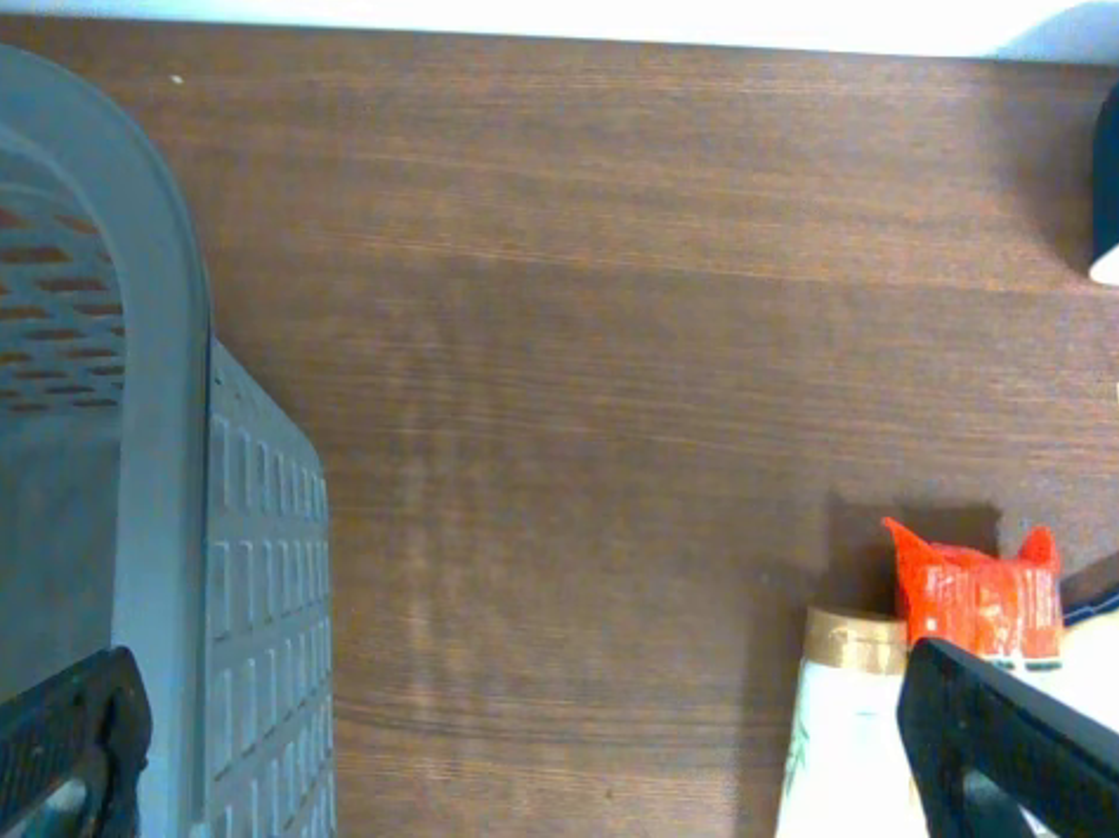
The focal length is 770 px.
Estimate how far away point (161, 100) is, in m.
0.478
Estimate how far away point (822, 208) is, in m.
0.458
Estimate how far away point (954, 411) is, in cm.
43.6
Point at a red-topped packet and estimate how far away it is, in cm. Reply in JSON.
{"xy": [980, 600], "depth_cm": 37.3}
